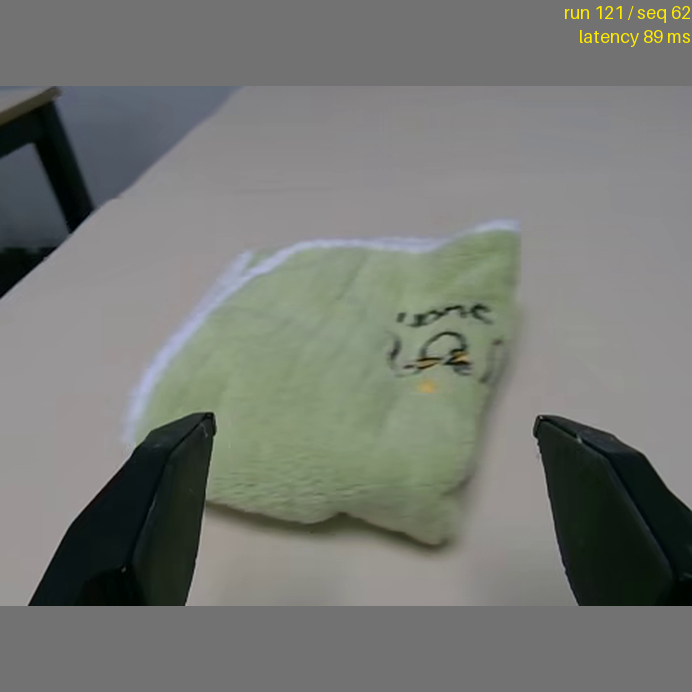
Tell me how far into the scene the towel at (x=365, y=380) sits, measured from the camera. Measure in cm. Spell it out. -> twenty-two centimetres
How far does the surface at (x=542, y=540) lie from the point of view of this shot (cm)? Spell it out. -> nineteen centimetres
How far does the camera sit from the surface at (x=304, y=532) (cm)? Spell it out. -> twenty centimetres
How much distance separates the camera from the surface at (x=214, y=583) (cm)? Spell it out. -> nineteen centimetres
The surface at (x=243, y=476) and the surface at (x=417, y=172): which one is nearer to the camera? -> the surface at (x=243, y=476)
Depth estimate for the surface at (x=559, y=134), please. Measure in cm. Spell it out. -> fifty-two centimetres
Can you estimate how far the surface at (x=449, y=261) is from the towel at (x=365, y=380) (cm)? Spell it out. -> eight centimetres
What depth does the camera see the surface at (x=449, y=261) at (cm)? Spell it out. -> twenty-six centimetres
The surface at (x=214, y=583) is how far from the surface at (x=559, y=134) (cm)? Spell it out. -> forty-nine centimetres
